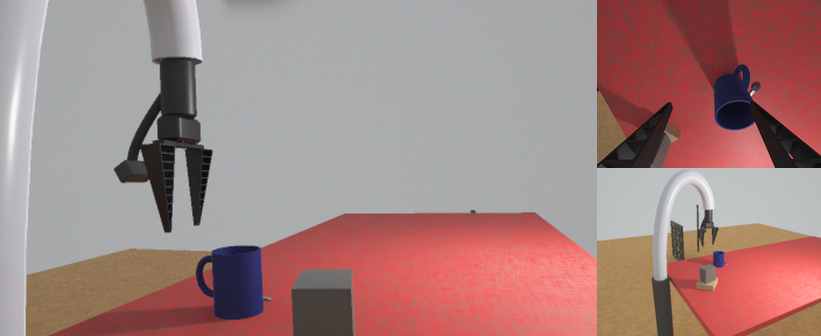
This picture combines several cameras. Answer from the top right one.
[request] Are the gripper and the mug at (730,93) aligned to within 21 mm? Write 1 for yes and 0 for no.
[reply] 0
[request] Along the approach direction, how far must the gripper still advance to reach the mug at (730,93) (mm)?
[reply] around 51 mm
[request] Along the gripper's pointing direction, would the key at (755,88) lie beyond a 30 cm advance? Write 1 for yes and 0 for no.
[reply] 0
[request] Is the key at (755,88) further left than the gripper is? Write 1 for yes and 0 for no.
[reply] 0
